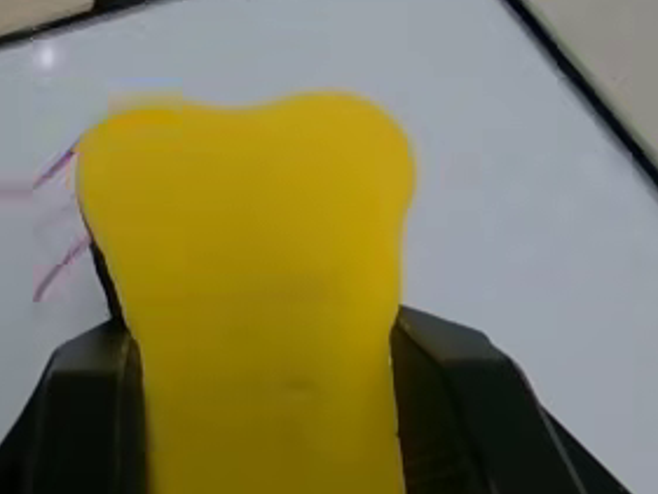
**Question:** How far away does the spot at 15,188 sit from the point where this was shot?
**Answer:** roughly 18.5 centimetres

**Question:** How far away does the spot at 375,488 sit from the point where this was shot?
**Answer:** roughly 9.2 centimetres

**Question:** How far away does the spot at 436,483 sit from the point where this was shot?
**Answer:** roughly 8.2 centimetres

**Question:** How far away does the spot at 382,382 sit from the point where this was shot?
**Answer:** roughly 9.6 centimetres

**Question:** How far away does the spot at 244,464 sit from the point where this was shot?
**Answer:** roughly 9.0 centimetres

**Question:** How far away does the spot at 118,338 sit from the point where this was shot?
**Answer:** roughly 9.2 centimetres

